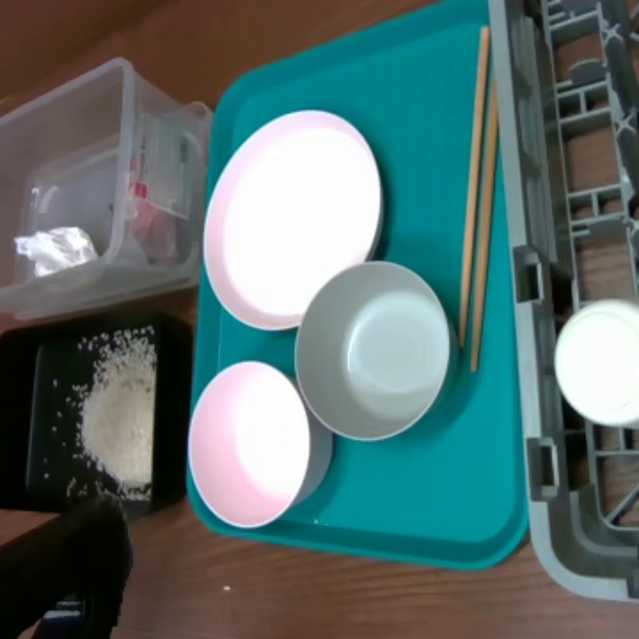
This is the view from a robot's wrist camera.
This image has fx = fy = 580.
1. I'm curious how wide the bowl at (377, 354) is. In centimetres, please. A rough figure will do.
About 12 cm across.
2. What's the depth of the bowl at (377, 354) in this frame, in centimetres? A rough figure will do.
The bowl at (377, 354) sits about 43 cm away.
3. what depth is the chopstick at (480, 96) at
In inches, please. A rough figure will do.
About 17 in.
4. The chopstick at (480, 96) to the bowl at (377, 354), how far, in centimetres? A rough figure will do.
It's about 20 cm.
